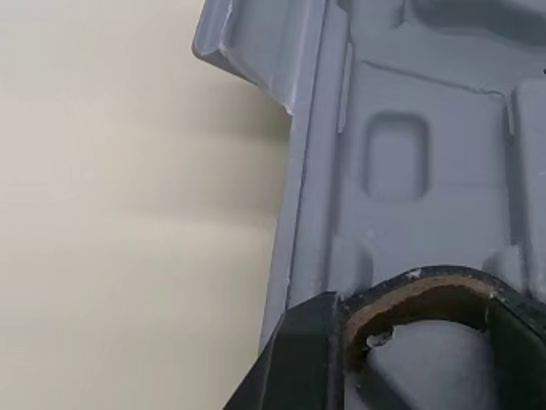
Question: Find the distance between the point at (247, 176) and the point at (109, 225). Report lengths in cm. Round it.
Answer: roughly 3cm

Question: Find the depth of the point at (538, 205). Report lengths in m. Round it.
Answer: roughly 0.11m

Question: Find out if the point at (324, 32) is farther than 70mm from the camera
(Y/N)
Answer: Y

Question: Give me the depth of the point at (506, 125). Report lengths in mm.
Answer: roughly 130mm

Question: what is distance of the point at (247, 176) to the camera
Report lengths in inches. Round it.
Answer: roughly 6in

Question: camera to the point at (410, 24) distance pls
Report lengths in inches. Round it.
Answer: roughly 6in

